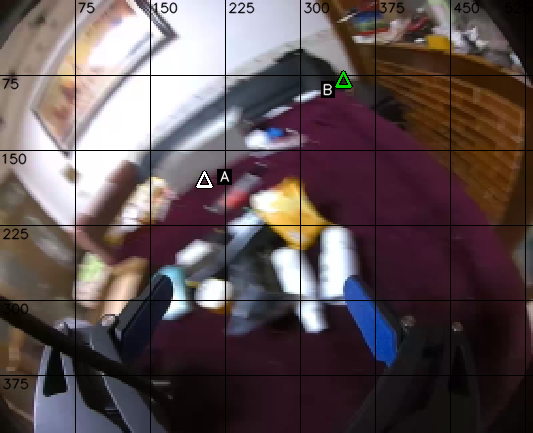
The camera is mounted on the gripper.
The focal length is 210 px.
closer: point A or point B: point A
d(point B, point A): 1402 mm
